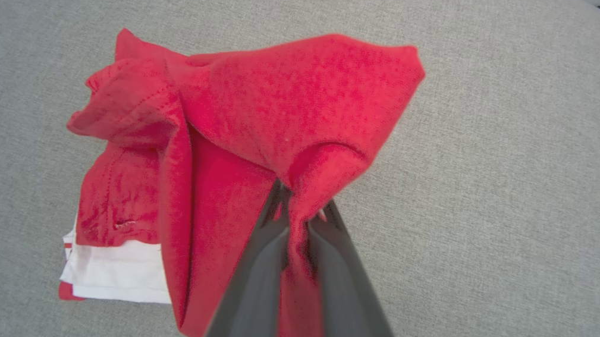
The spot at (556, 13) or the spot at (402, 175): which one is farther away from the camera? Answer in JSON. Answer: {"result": "spot at (556, 13)"}
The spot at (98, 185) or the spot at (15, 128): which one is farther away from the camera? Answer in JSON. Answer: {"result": "spot at (15, 128)"}
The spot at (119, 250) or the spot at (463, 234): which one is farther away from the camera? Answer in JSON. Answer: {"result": "spot at (463, 234)"}
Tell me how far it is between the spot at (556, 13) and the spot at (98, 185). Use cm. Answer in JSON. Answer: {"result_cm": 42.9}
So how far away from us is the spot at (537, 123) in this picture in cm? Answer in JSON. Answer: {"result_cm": 24.1}
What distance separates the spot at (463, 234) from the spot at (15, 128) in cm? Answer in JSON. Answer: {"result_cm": 35.5}
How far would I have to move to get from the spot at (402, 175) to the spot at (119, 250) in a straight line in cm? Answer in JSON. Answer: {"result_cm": 20.1}
